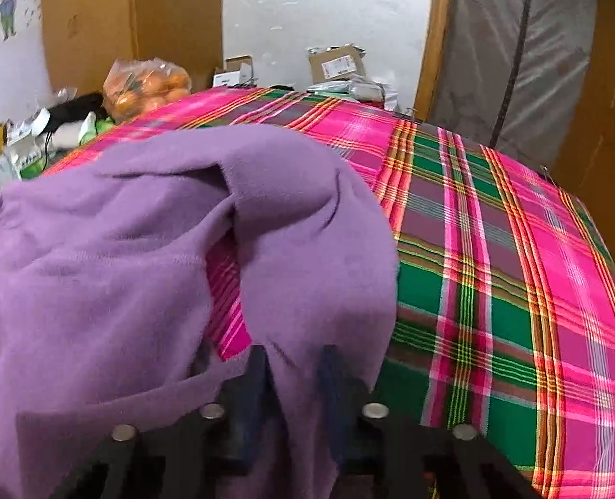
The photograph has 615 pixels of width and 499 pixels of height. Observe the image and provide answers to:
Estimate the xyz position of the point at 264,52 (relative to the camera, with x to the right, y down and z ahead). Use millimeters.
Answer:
(-189, -952, 1186)

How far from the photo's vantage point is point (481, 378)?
5.11 inches

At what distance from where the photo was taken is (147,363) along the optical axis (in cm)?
10.7

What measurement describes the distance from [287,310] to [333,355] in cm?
3.7

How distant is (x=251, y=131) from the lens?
19.6cm

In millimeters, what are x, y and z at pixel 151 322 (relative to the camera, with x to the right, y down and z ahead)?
(-70, 32, 117)

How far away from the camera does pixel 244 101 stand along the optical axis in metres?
0.45

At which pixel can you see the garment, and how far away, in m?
(104, 275), 0.125 m

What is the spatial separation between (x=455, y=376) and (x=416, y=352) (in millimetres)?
26

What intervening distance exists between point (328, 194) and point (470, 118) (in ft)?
4.91

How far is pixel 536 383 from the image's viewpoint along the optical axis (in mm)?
125

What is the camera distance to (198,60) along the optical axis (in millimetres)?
1099

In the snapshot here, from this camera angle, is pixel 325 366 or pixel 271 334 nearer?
pixel 325 366

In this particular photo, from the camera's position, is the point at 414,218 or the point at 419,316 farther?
the point at 414,218

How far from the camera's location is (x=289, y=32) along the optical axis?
1.08 metres

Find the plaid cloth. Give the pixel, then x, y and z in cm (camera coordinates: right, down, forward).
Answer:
(513, 275), at (16.2, 1.6, 19.1)

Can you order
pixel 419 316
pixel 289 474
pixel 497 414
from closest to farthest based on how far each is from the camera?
pixel 289 474, pixel 497 414, pixel 419 316

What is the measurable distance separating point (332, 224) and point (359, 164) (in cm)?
14.1

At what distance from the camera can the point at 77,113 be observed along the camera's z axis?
63.8 centimetres
